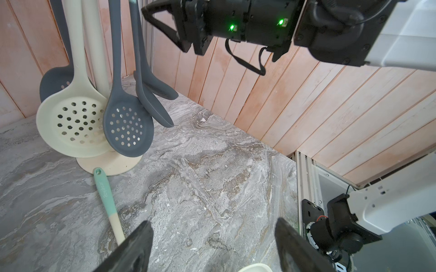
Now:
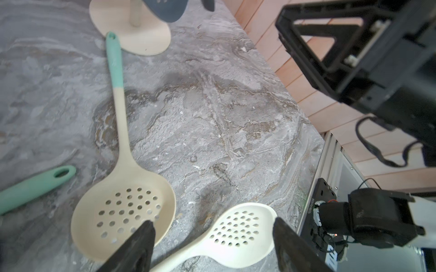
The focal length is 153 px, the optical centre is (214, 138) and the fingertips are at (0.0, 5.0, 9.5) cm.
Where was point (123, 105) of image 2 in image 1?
[119, 225]
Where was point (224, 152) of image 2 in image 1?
[213, 221]
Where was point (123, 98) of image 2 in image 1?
[118, 219]
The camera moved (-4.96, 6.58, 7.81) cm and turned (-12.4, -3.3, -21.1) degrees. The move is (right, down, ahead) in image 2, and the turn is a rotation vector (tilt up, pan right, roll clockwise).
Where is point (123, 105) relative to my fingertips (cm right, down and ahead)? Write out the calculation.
In image 1: (119, 225)
Lens distortion: small, but non-square pixels can throw off triangulation
Depth ≈ 22.2 cm
Right of the camera ≈ -13.1 cm
Down from the camera ≈ -4.6 cm
From the fingertips = (right, down, depth) - fingertips = (-13.1, -4.6, 22.2) - (0.0, 5.0, 9.5) = (-13.1, -9.6, 12.7) cm
Is that point where the fingertips would close? no
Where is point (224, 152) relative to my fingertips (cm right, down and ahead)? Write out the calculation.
In image 1: (213, 221)
Lens distortion: small, but non-square pixels can throw off triangulation
Depth ≈ 30.0 cm
Right of the camera ≈ 2.1 cm
Down from the camera ≈ 2.5 cm
From the fingertips = (right, down, depth) - fingertips = (2.1, 2.5, 30.0) - (0.0, 5.0, 9.5) = (2.1, -2.5, 20.5) cm
Is that point where the fingertips would close? no
